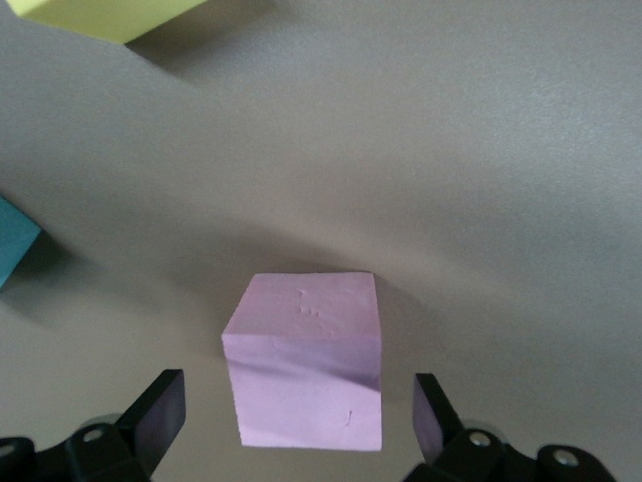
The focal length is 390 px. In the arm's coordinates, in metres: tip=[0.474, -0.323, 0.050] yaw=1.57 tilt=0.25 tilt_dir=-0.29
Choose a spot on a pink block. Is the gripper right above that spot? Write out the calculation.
Pink block: pixel (302, 335)
Spot straight below the gripper: (299, 392)
Error right in the image ≈ 0.003 m
Error up in the image ≈ 0.029 m
Image right, in the arm's axes = (cos(yaw), sin(yaw)) = (cos(1.57), sin(1.57)) = (0.001, 1.000)
Image up, in the arm's axes = (-sin(yaw), cos(yaw)) = (-1.000, 0.001)
Move = error right × image right + error up × image up = 0.003 × (0.001, 1.000) + 0.029 × (-1.000, 0.001) = (-0.029, 0.003) m
Target = tip + move = (0.474, -0.323) + (-0.029, 0.003) = (0.445, -0.320) m
Distance to move = √((-0.029)² + 0.003²) = 0.029 m
Lined up (within 0.02 m)? 0.029 ≥ 0.02, so no
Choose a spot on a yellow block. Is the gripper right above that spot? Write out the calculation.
Yellow block: pixel (114, 20)
Spot straight below the gripper: (299, 392)
Error right in the image ≈ -0.068 m
Error up in the image ≈ 0.147 m
Image right, in the arm's axes = (cos(yaw), sin(yaw)) = (cos(1.57), sin(1.57)) = (0.001, 1.000)
Image up, in the arm's axes = (-sin(yaw), cos(yaw)) = (-1.000, 0.001)
Move = error right × image right + error up × image up = -0.068 × (0.001, 1.000) + 0.147 × (-1.000, 0.001) = (-0.147, -0.068) m
Target = tip + move = (0.474, -0.323) + (-0.147, -0.068) = (0.327, -0.391) m
Distance to move = √((-0.147)² + (-0.068)²) = 0.162 m
Lined up (within 0.02 m)? 0.162 ≥ 0.02, so no
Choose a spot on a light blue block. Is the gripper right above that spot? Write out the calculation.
Light blue block: pixel (18, 231)
Spot straight below the gripper: (299, 392)
Error right in the image ≈ -0.150 m
Error up in the image ≈ 0.057 m
Image right, in the arm's axes = (cos(yaw), sin(yaw)) = (cos(1.57), sin(1.57)) = (0.001, 1.000)
Image up, in the arm's axes = (-sin(yaw), cos(yaw)) = (-1.000, 0.001)
Move = error right × image right + error up × image up = -0.150 × (0.001, 1.000) + 0.057 × (-1.000, 0.001) = (-0.057, -0.150) m
Target = tip + move = (0.474, -0.323) + (-0.057, -0.150) = (0.417, -0.473) m
Distance to move = √((-0.057)² + (-0.150)²) = 0.160 m
Lined up (within 0.02 m)? 0.160 ≥ 0.02, so no
